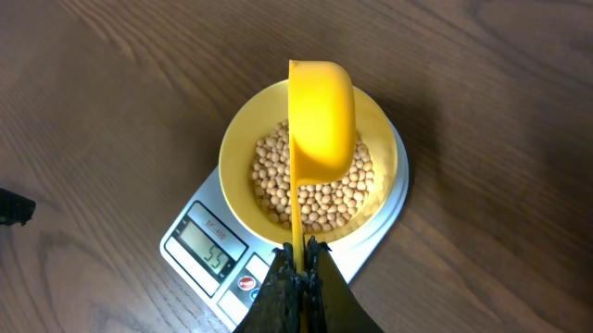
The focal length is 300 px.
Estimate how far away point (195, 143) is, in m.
0.317
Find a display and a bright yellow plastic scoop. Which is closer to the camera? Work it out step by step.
Display: pixel (207, 250), depth ≈ 26.4 cm
Bright yellow plastic scoop: pixel (321, 120), depth ≈ 11.9 cm
Compare the depths: 11.9 < 26.4
Answer: bright yellow plastic scoop
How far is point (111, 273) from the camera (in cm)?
29.4
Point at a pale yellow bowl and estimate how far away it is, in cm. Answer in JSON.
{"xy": [262, 112], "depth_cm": 22.8}
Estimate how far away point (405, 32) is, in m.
0.304
